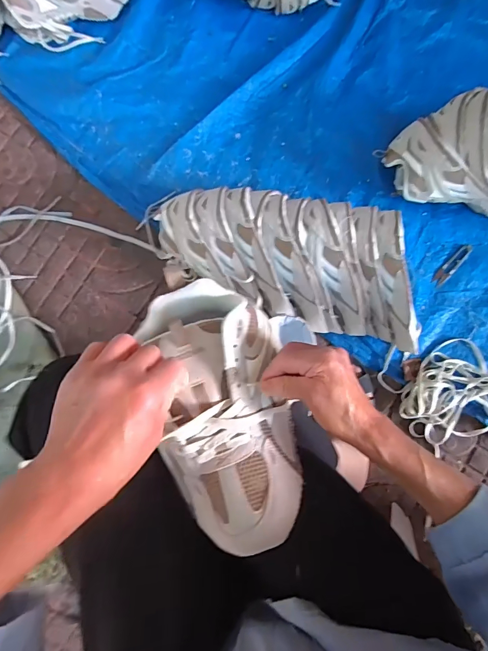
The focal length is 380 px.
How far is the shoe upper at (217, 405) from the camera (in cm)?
35.1
